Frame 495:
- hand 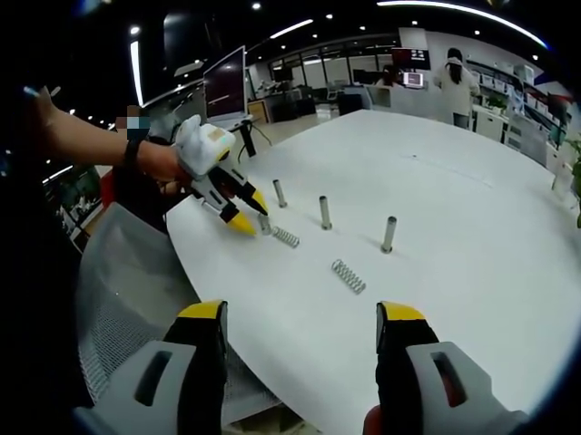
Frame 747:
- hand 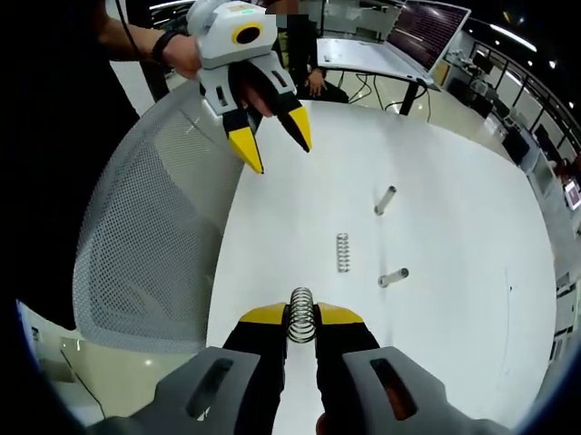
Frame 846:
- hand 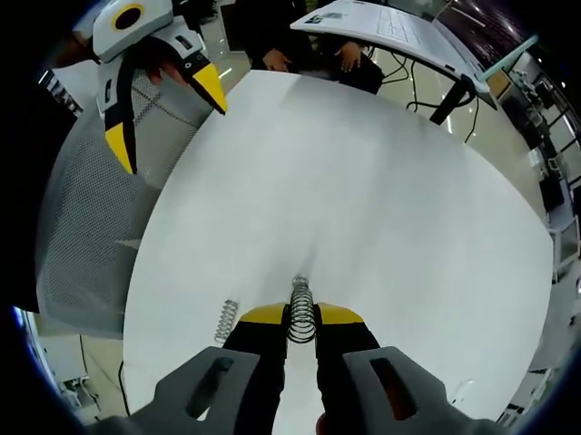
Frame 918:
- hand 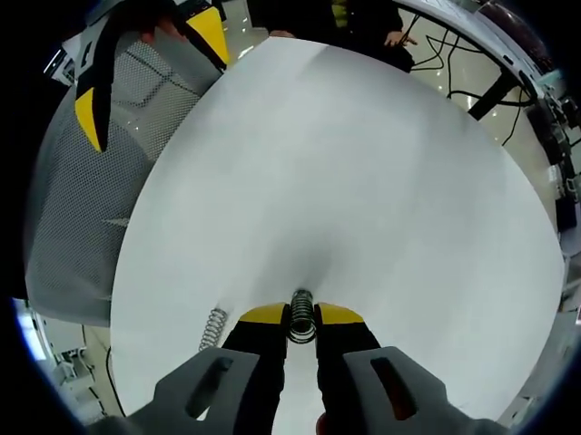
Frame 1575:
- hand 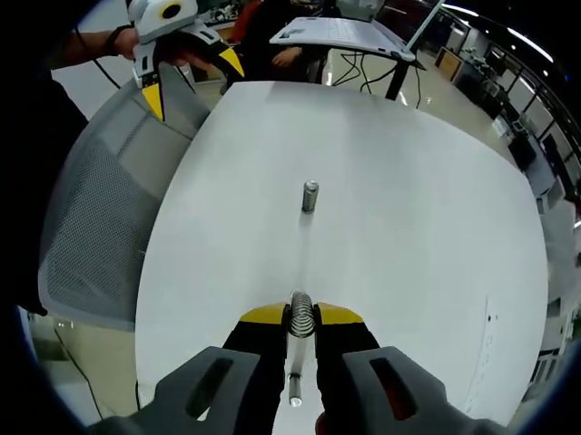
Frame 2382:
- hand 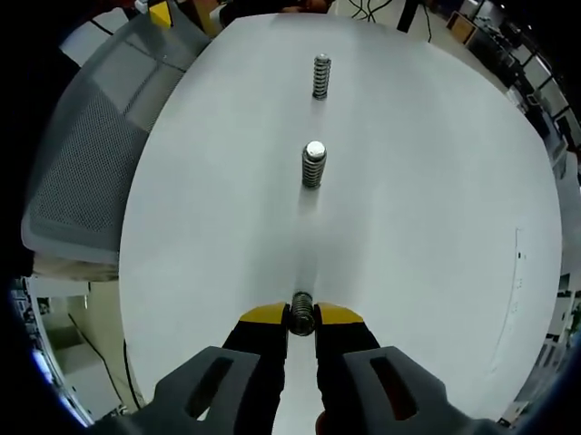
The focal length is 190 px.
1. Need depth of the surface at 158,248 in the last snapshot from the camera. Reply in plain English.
It's 161 mm away.
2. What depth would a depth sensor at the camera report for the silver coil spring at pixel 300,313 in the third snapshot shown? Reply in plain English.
About 111 mm from the camera.
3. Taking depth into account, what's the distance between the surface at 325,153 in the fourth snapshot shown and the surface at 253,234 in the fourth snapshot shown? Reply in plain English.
Roughly 99 mm in a straight line.
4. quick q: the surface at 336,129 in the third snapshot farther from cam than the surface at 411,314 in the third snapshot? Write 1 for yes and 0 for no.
1
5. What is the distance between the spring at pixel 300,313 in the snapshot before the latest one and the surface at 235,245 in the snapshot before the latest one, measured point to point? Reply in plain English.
approx 143 mm
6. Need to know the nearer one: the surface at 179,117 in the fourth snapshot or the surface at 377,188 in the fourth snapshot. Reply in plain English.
The surface at 377,188 in the fourth snapshot, I think.
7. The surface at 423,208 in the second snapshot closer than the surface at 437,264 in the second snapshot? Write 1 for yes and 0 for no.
0
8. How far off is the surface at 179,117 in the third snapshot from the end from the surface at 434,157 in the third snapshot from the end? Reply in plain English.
It comes to 344 mm.
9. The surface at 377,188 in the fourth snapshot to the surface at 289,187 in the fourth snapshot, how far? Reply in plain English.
It's about 80 mm.
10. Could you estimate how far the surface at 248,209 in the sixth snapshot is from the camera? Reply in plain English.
Close to 165 mm.
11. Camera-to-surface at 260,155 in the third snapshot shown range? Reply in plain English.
I'd estimate 237 mm.
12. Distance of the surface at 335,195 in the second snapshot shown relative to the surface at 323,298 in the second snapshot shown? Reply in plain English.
Around 155 mm, point to point.
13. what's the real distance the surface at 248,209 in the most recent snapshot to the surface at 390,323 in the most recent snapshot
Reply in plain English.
It comes to 167 mm.
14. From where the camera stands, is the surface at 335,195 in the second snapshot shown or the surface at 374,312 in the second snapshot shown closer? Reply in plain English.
The surface at 374,312 in the second snapshot shown is the nearer one.
